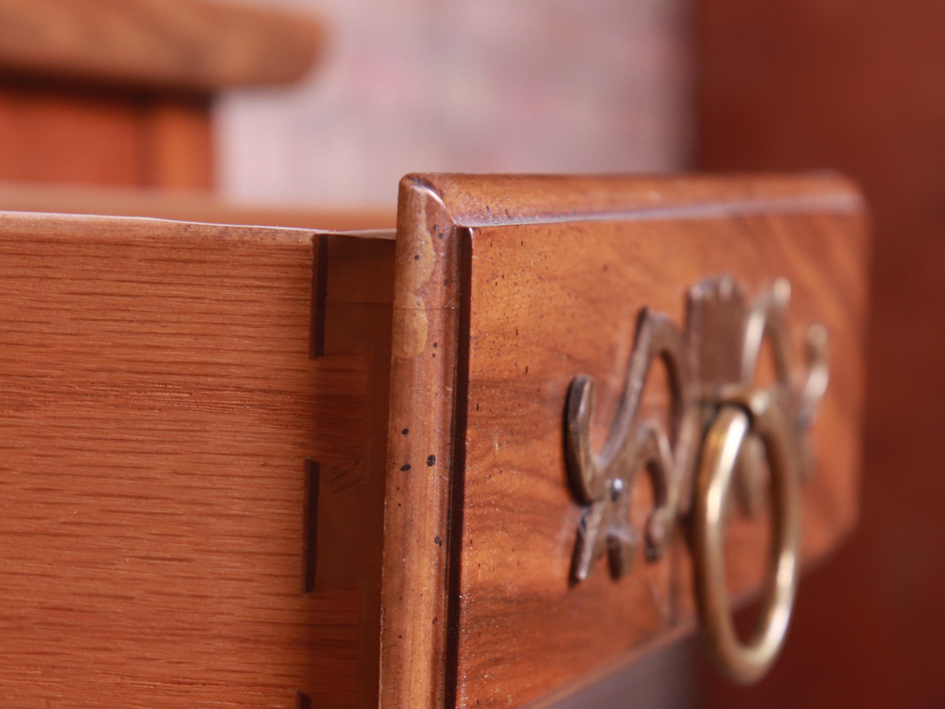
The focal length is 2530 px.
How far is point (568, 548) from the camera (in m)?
0.420
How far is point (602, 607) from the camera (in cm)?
43.7
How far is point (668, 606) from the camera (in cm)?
47.0
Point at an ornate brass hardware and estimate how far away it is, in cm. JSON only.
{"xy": [719, 460], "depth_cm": 46.0}
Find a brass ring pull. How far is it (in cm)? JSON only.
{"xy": [716, 524], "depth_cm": 46.2}
